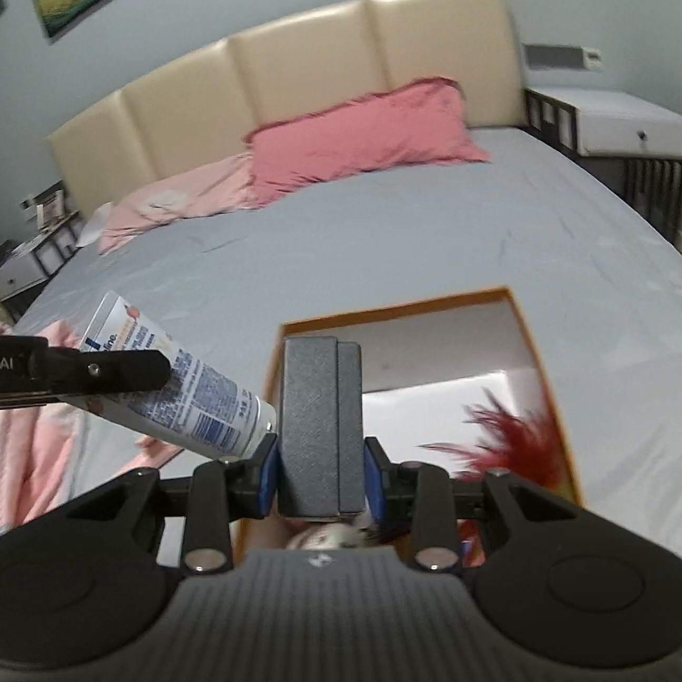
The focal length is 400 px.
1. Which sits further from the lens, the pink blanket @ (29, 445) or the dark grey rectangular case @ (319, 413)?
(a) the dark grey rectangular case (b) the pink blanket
b
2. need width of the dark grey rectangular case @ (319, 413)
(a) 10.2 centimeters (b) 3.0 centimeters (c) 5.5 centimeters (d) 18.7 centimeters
b
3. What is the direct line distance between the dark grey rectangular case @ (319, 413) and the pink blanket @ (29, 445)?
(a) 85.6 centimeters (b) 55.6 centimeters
b
